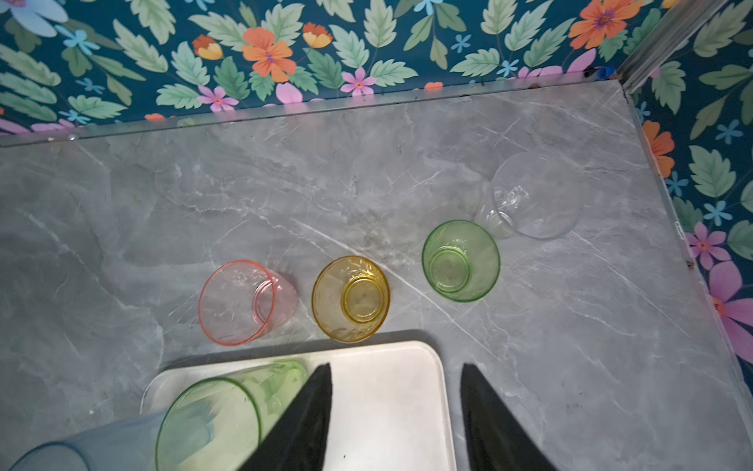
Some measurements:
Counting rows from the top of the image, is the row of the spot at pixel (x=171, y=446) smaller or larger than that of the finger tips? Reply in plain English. The row number is larger for the spot at pixel (x=171, y=446).
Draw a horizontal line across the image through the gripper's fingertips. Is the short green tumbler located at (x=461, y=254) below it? No.
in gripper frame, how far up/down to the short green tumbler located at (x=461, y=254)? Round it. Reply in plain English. In gripper coordinates, the vertical correction needed to align with the short green tumbler located at (x=461, y=254) is 11 cm down.
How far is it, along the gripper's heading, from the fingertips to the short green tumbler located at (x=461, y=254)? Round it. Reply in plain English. In the gripper's forward direction, the gap from the tips to the short green tumbler located at (x=461, y=254) measures 25 cm.
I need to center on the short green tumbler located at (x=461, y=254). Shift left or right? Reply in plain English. Horizontally, the short green tumbler located at (x=461, y=254) is offset from the gripper to the right.
